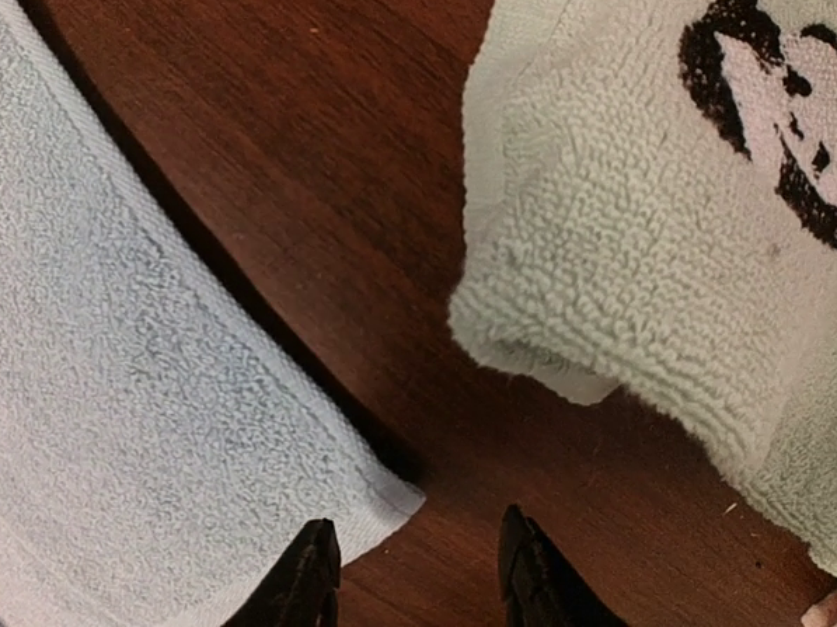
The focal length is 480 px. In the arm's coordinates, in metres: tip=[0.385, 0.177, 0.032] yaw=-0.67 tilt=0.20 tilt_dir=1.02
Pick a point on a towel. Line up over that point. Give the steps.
Towel: at (147, 450)
Spot straight below the gripper: (421, 484)
Error right in the image ≈ -0.077 m
Error up in the image ≈ 0.005 m
Image right, in the arm's axes = (cos(yaw), sin(yaw)) = (cos(-0.67), sin(-0.67)) = (0.784, -0.621)
Image up, in the arm's axes = (-sin(yaw), cos(yaw)) = (0.621, 0.784)
Move = error right × image right + error up × image up = -0.077 × (0.784, -0.621) + 0.005 × (0.621, 0.784) = (-0.057, 0.052) m
Goal = tip + move = (0.385, 0.177) + (-0.057, 0.052) = (0.328, 0.229) m
Length of the move = √((-0.057)² + 0.052²) = 0.077 m
Lined up before the move (within 0.02 m)? 0.077 ≥ 0.02, so no
